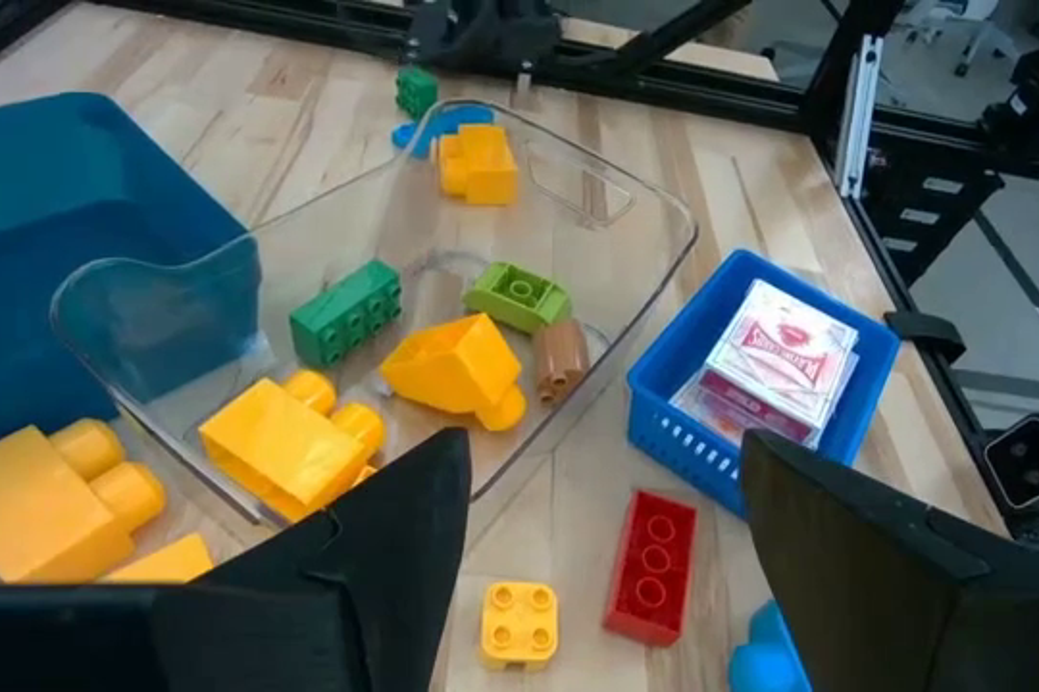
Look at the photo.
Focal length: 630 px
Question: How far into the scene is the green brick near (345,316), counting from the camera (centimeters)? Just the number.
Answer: 33.6

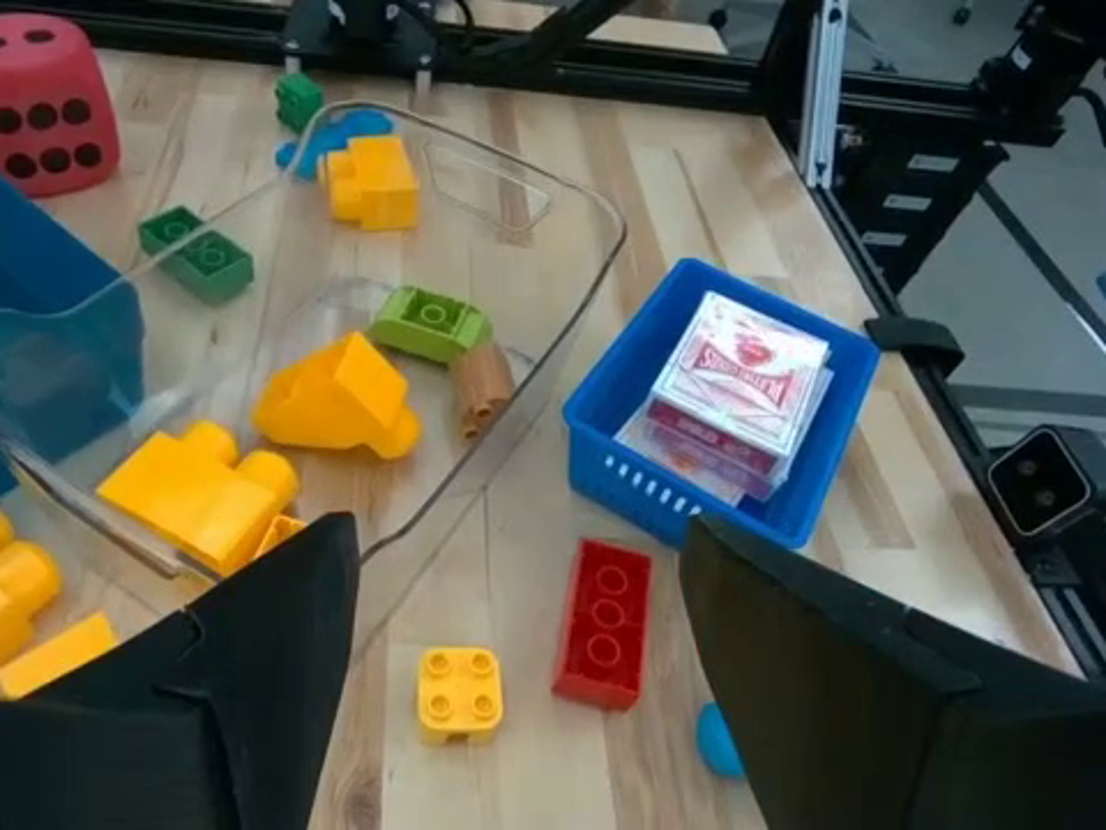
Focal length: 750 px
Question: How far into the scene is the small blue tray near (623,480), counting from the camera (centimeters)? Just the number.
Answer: 34.4

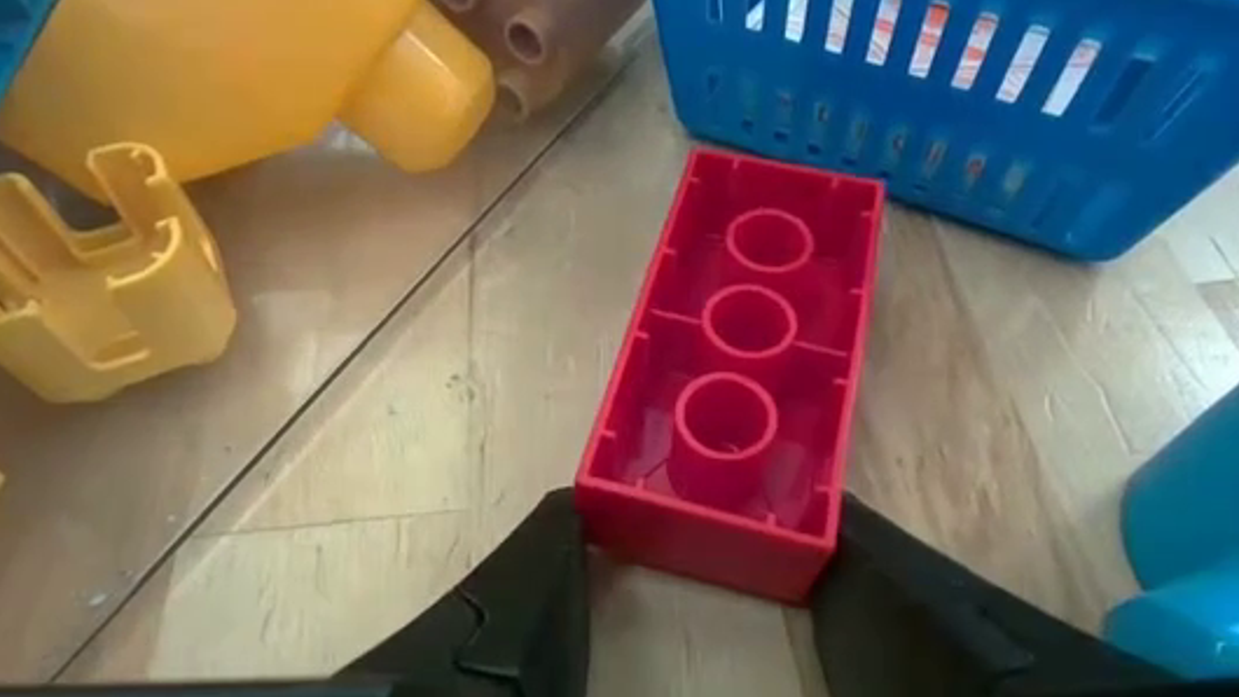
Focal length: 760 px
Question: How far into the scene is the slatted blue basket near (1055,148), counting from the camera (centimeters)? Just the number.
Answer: 12.1

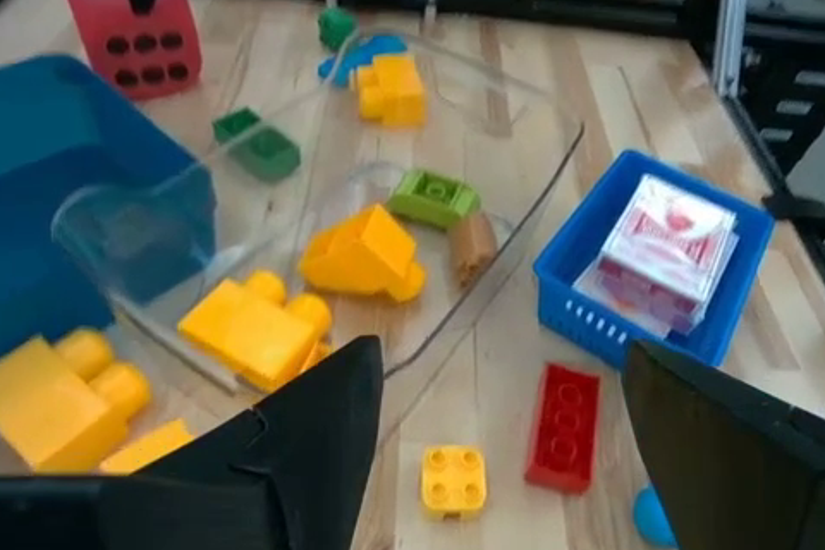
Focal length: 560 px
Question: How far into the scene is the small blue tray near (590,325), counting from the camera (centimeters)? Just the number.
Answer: 33.5

